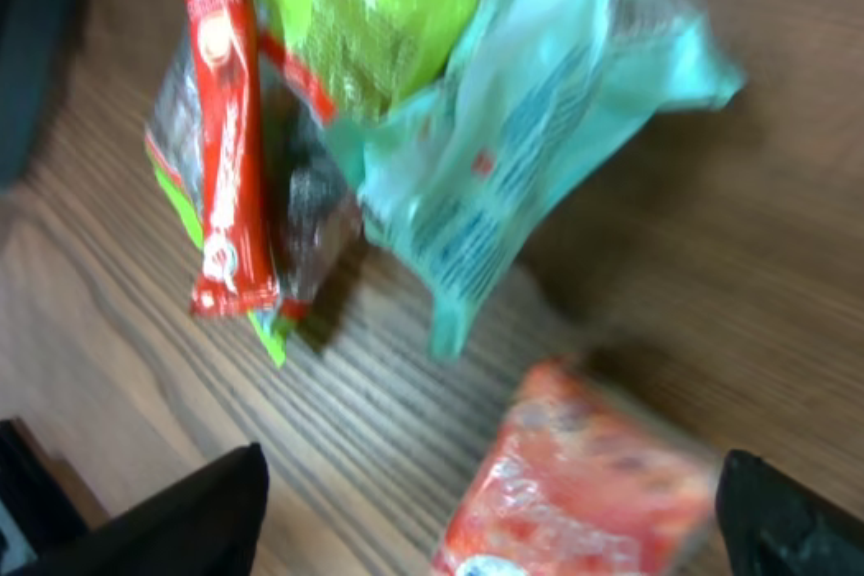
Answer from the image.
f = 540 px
Tell me whether the red packet at pixel (236, 288) sits left of the fingers.
a: Yes
b: No
a
Along the approach axis, how far is the red packet at pixel (236, 288) ahead of the jaws?
a: 3.7 in
b: 5.9 in
a
